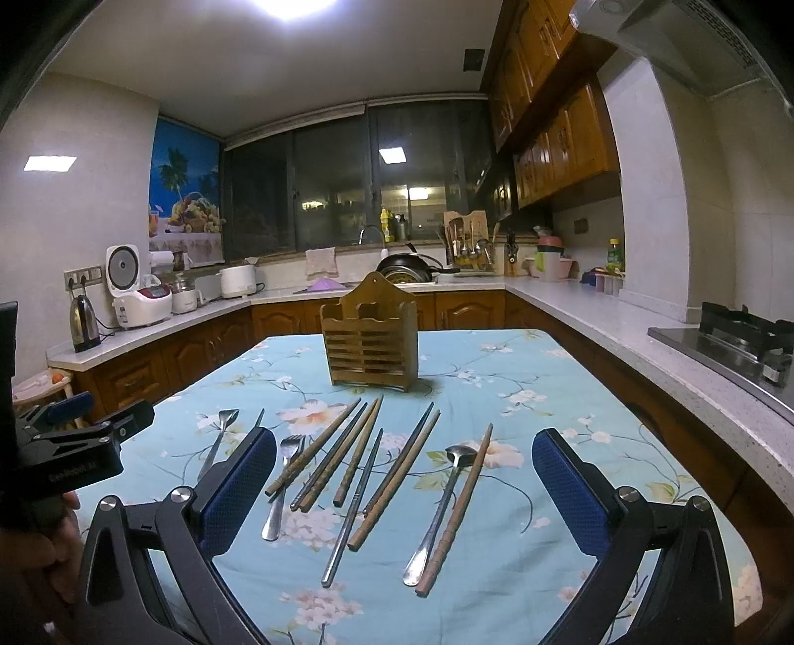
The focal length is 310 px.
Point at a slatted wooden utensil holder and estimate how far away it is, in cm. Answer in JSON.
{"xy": [370, 330], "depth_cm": 46.7}
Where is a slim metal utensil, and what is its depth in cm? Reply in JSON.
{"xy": [340, 545], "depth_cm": 19.7}
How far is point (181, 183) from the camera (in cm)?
158.2
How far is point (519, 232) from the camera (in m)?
1.966
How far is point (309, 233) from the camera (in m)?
2.179
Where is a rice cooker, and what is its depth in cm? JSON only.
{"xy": [238, 281], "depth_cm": 179.0}
